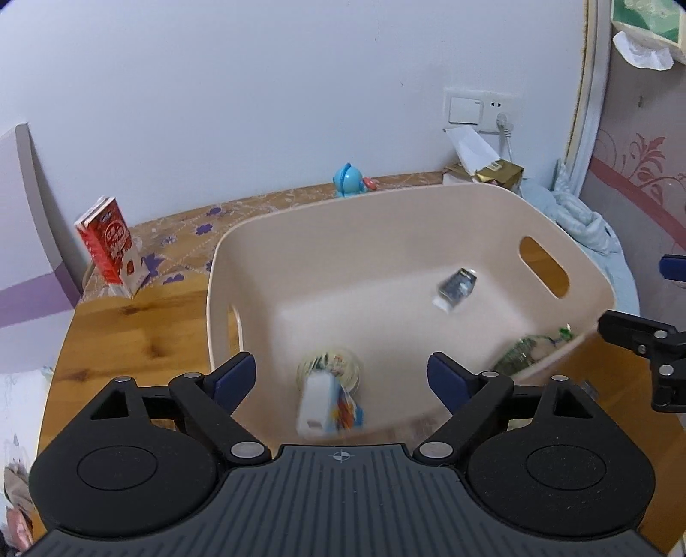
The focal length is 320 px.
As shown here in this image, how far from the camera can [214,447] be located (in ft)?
0.205

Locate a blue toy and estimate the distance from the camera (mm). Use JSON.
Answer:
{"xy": [348, 180], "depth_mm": 458}

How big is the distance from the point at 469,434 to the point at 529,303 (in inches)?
11.17

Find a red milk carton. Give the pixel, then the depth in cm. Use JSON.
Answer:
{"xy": [107, 247], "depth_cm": 31.3}

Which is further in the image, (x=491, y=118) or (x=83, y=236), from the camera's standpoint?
(x=491, y=118)

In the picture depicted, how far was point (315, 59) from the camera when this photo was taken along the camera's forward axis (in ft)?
1.360

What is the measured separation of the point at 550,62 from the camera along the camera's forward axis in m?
0.454

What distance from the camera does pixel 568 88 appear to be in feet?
1.634

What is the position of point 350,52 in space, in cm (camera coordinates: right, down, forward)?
(1.2, -36.6, 41.5)

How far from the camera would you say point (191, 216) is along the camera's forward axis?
50.8 centimetres

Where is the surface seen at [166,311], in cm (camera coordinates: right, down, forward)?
(-21.6, 3.6, 35.0)

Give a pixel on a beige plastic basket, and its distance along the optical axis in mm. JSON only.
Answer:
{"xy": [257, 240], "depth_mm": 276}

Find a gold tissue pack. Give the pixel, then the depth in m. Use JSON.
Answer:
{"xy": [500, 172], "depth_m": 0.450}

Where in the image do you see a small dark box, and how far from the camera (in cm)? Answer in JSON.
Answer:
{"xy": [457, 288], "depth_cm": 32.9}

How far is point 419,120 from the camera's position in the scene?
20.42 inches

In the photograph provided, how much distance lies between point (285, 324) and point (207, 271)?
6.05 inches

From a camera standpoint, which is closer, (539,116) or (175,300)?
(175,300)

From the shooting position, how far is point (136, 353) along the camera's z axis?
0.303m

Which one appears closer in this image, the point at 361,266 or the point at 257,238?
the point at 257,238

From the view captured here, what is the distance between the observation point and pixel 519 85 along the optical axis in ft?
1.610

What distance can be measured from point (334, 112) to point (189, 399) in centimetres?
51.3

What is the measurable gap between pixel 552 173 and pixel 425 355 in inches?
26.88
